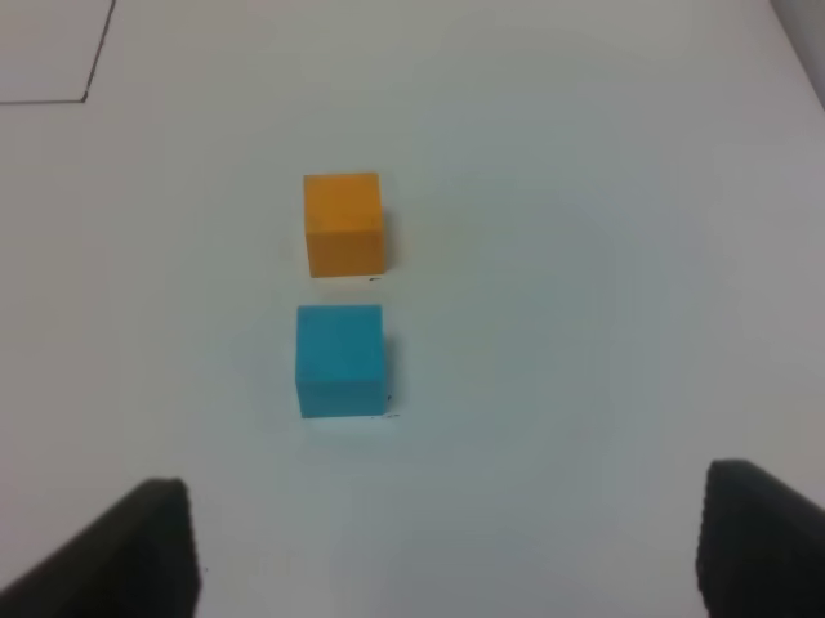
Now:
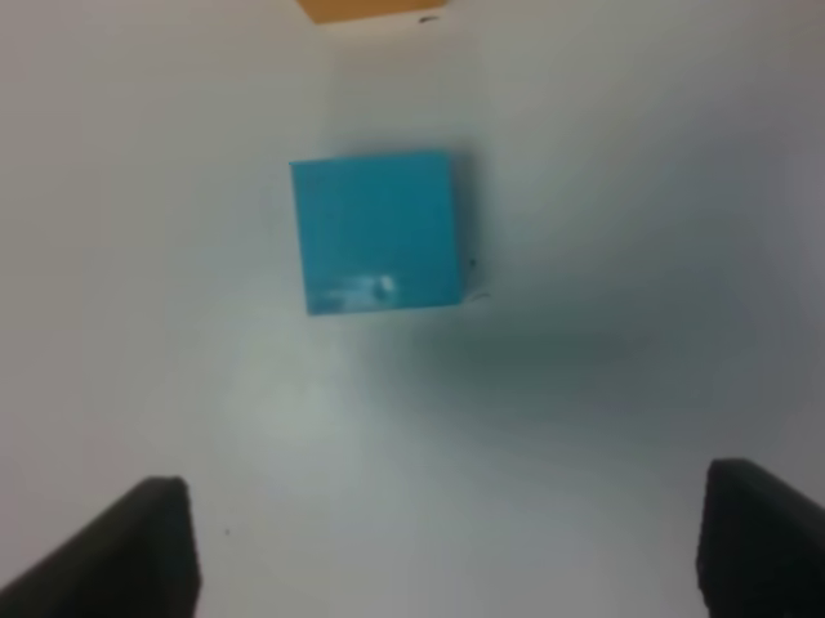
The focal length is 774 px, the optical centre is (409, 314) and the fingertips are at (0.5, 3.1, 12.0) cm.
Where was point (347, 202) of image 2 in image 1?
[326, 327]
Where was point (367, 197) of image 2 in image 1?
[338, 325]
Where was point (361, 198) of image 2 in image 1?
[334, 325]
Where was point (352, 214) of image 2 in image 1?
[329, 332]
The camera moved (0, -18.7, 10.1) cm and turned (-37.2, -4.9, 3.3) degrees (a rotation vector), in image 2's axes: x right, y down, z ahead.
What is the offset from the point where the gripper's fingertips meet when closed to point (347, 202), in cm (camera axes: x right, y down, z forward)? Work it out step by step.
Match in image 1: (326, 327)
Lens distortion: small
Corrected for the turn = (326, 327) rotated by (37.2, 4.9, -3.3) degrees = (367, -247)
Shift in y = -247 − 202 = -449 px
Pixels from centre = -247 − 314 = -561 px
Depth = (focal length × move down − pixels from centre × move ahead) ÷ shift = (774 × (-18.7) − (-561) × 10.1) ÷ (-449) = (-14473.8 − (-5666.1)) ÷ (-449) = -8807.7 ÷ (-449) = 19.6 cm
Right of the camera = (x − centre x) × depth ÷ focal length = (347 − 409) × 19.6 ÷ 774 = -1.6 cm
Down from the camera = (y − centre y) × depth ÷ focal length = (202 − 314) × 19.6 ÷ 774 = -2.8 cm
From the fingertips = (right, down, depth) − fingertips = (-1.6, -2.8, 19.6) − (0.5, 3.1, 12.0) = (-2.1, -5.9, 7.6) cm
Between the fingers? no
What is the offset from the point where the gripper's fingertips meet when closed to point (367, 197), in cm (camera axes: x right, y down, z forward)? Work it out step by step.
Match in image 1: (338, 325)
Lens distortion: small
Corrected for the turn = (338, 325) rotated by (37.2, 4.9, -3.3) degrees = (382, -251)
Shift in y = -251 − 197 = -448 px
Pixels from centre = -251 − 314 = -565 px
Depth = (focal length × move down − pixels from centre × move ahead) ÷ shift = (774 × (-18.7) − (-565) × 10.1) ÷ (-448) = (-14473.8 − (-5706.5)) ÷ (-448) = -8767.3 ÷ (-448) = 19.6 cm
Right of the camera = (x − centre x) × depth ÷ focal length = (367 − 409) × 19.6 ÷ 774 = -1.1 cm
Down from the camera = (y − centre y) × depth ÷ focal length = (197 − 314) × 19.6 ÷ 774 = -3.0 cm
From the fingertips = (right, down, depth) − fingertips = (-1.1, -3.0, 19.6) − (0.5, 3.1, 12.0) = (-1.6, -6.1, 7.6) cm
Between the fingers? no
